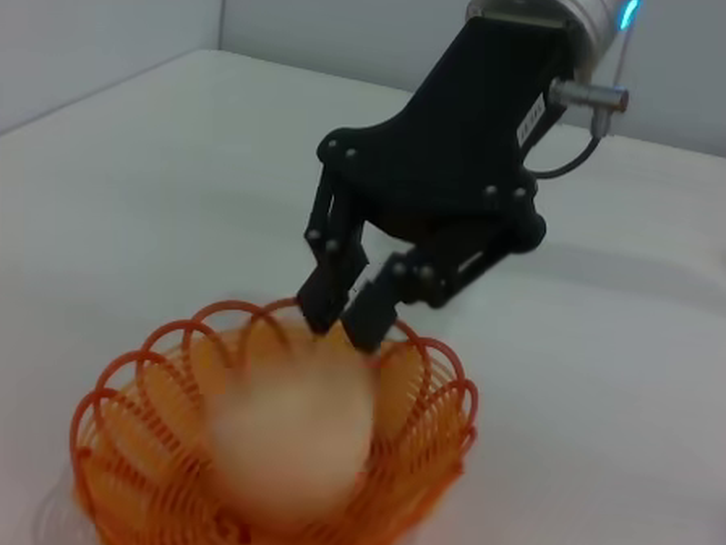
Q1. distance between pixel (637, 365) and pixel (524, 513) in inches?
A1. It comes to 6.2 inches.

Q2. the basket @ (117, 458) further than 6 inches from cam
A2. Yes.

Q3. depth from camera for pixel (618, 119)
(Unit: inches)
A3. Its depth is about 36.3 inches.

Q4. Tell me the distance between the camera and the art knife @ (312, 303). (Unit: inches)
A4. I can't tell, because I don't see any art knife.

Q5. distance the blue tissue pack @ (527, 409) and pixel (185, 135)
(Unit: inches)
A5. I can't spot any blue tissue pack.

